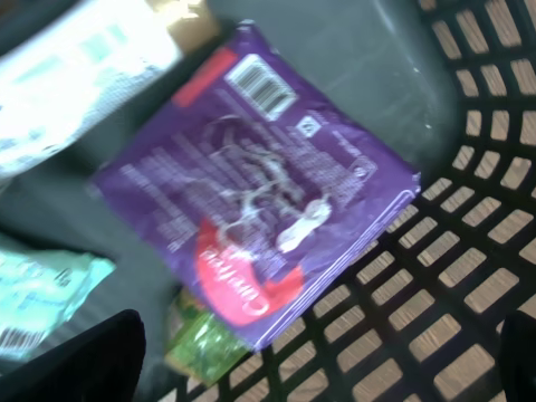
If the image were spun half a turn in its own plane, would the purple packet located at (258, 212) lie to the left or right of the mint-green pouch?
left
The mint-green pouch would fall on which page of a book spread, left or right, if the image is printed mirrored?
right
After swapping the positions of the white tube and the purple packet located at (258, 212) in an editor, which side of the white tube is the purple packet located at (258, 212) on, left or right?
left
To get the white tube out of the picture by the shortest sideways route, do I slide it right or left?
left
Working up from the photo's lower edge, would the purple packet located at (258, 212) be met later than the white tube?
no
In image coordinates where y increases downward, which object has the bigger y value: the mint-green pouch or the purple packet located at (258, 212)?
the mint-green pouch
